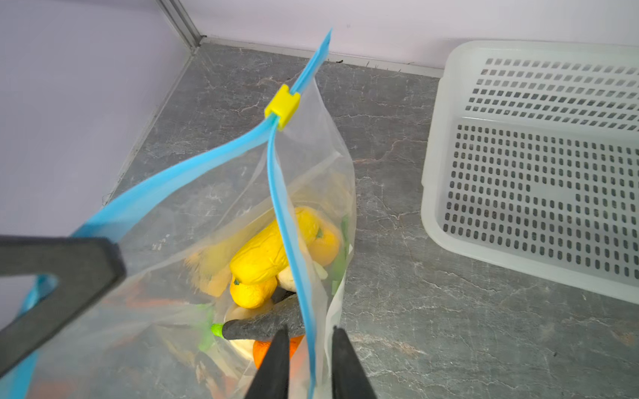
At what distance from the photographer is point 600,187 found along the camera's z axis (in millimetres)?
350

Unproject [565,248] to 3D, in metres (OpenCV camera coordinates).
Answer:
(0.312, 0.059, 0.334)

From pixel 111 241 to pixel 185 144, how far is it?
468mm

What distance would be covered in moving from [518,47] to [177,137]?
0.571m

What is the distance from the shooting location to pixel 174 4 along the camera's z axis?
21.44 inches

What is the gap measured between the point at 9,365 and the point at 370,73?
20.51 inches

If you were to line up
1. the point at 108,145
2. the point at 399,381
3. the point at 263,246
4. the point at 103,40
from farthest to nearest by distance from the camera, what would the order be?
the point at 108,145 > the point at 103,40 > the point at 399,381 > the point at 263,246

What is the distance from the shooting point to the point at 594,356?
0.300 metres

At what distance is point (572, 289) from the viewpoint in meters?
0.324

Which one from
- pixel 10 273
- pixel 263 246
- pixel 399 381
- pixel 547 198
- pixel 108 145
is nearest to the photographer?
pixel 10 273

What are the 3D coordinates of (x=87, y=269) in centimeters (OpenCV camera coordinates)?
(-7.6, 2.1, 7.9)

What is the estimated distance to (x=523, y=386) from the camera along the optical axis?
300mm

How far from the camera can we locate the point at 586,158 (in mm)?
368

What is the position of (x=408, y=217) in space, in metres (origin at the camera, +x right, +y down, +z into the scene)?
(0.132, 0.025, 0.382)

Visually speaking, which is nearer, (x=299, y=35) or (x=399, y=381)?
(x=399, y=381)

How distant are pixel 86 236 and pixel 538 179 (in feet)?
1.582

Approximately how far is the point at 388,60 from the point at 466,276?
385 millimetres

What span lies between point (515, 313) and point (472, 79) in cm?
29.5

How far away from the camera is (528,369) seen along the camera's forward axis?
30.5cm

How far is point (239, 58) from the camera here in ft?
1.800

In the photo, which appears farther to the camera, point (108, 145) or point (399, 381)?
point (108, 145)

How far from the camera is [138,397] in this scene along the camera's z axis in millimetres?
356

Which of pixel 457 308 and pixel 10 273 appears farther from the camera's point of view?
pixel 457 308
